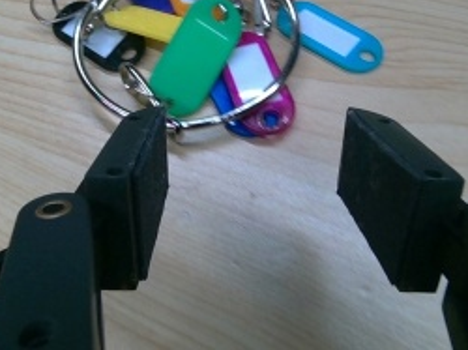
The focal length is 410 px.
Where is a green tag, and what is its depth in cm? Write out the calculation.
Pixel: (195, 55)
Edges: (169, 39), (221, 69)
Size in the image = sqrt((221 - 169)**2 + (69 - 39)**2) = 60 px
True size ~ 2.2 cm
Distance from the camera = focal length * true size / size in the image = 410 * 2.2 / 60 = 15.0 cm
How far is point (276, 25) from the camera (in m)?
0.176
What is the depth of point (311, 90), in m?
0.159
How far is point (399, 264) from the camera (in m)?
0.077
